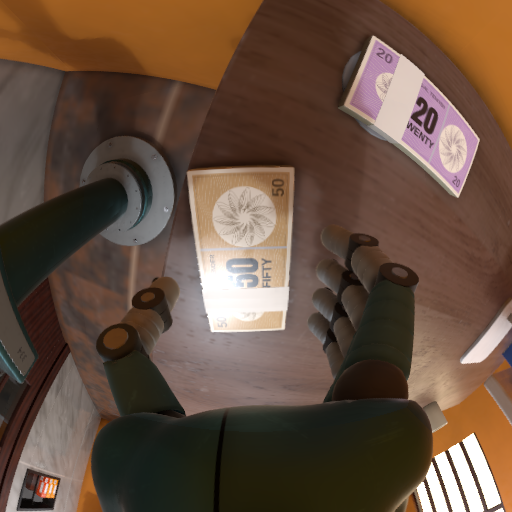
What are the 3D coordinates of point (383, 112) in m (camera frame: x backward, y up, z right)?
(-0.112, 0.097, 0.086)

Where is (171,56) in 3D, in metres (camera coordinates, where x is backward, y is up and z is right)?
(-0.372, 0.497, -0.211)

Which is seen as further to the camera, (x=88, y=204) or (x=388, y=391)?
(x=88, y=204)

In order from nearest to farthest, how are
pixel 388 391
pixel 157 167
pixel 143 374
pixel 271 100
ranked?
pixel 388 391
pixel 143 374
pixel 271 100
pixel 157 167

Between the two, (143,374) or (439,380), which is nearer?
(143,374)

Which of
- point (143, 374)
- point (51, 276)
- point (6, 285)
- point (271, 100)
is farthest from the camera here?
point (51, 276)

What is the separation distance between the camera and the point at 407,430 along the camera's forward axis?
0.023 m

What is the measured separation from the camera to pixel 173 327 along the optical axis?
20.7cm

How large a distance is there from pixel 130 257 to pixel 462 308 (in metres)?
1.188

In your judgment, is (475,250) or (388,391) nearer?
(388,391)

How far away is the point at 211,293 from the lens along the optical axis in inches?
6.80

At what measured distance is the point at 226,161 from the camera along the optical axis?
0.139 metres

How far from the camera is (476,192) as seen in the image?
148 millimetres

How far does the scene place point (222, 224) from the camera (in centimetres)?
14.7

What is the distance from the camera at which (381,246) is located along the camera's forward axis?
0.570 ft

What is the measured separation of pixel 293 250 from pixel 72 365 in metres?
2.358

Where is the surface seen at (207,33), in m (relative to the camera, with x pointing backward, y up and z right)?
(-0.234, 0.370, -0.081)

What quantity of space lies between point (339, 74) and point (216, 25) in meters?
0.267

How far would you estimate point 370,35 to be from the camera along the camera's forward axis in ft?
0.298

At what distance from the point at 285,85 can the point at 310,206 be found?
0.088 meters

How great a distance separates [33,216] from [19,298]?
18.1 centimetres

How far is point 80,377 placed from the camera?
1.571 metres

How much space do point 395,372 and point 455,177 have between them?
0.195 m
